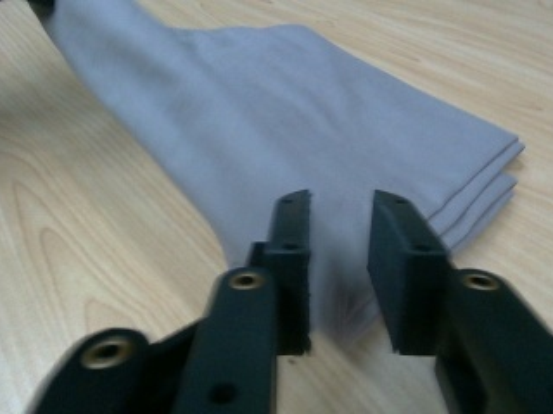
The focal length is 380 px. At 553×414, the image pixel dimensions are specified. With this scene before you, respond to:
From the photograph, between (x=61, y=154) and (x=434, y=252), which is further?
(x=61, y=154)

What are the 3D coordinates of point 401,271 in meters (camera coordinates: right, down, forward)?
(0.025, 0.013, 0.073)

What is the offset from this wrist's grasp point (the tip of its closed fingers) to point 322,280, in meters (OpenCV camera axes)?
(-0.002, 0.017, 0.008)

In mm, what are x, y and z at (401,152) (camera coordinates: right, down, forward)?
(69, -30, 202)

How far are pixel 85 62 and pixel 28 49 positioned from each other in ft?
0.779

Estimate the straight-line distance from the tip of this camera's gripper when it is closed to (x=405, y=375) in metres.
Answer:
0.079

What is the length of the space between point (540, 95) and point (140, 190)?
0.279 m

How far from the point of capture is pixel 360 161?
0.644ft

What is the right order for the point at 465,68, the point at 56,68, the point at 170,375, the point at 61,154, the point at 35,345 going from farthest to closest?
the point at 56,68 > the point at 465,68 > the point at 61,154 > the point at 35,345 > the point at 170,375

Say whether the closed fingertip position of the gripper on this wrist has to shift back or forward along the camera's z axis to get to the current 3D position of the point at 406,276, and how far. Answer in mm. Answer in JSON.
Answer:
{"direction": "back", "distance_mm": 39}

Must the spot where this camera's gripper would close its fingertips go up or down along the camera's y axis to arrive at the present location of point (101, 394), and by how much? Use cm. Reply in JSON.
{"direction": "down", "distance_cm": 1.9}

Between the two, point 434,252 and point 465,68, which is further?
point 465,68

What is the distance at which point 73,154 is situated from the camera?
255 millimetres

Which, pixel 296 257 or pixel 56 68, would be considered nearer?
pixel 296 257

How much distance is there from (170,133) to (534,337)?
0.151 meters

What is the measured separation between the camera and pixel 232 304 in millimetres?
65

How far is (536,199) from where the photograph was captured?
19.6 centimetres

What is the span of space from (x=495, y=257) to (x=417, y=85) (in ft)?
0.498

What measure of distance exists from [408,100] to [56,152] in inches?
9.21

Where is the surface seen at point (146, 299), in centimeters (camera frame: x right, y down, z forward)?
(-6.0, 4.3, 17.9)

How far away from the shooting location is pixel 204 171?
155 mm

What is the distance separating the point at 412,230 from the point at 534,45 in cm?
32.3

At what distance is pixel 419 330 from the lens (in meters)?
0.074

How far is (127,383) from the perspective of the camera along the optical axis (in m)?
0.054

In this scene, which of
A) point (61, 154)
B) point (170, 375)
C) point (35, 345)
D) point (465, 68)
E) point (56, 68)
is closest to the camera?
point (170, 375)

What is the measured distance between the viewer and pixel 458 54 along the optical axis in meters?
0.298

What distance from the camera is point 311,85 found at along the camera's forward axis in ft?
0.813
